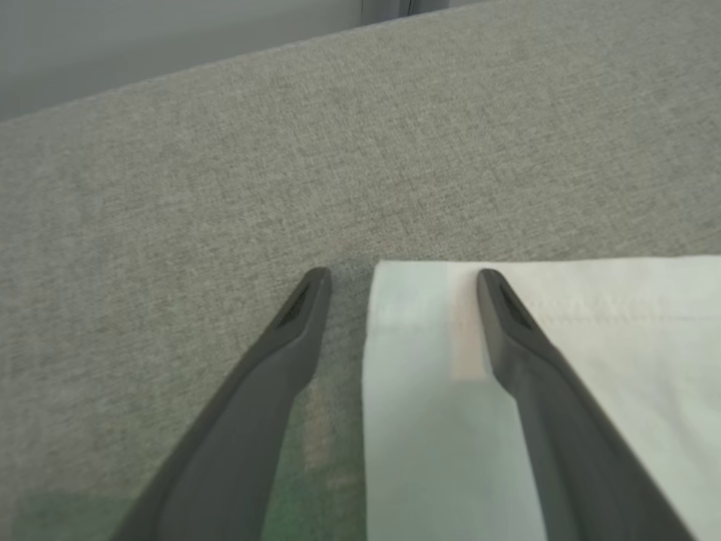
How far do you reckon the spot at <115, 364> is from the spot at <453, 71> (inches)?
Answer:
5.2 in
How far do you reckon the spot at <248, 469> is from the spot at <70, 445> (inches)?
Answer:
2.3 in
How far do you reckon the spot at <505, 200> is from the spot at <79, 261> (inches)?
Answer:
4.8 in
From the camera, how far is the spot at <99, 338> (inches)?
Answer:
3.9 in
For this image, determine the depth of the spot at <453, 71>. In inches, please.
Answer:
4.7 in
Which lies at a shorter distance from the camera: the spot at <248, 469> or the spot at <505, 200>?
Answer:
The spot at <248, 469>
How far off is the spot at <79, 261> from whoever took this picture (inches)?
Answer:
4.2 in
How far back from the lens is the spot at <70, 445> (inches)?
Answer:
3.7 in
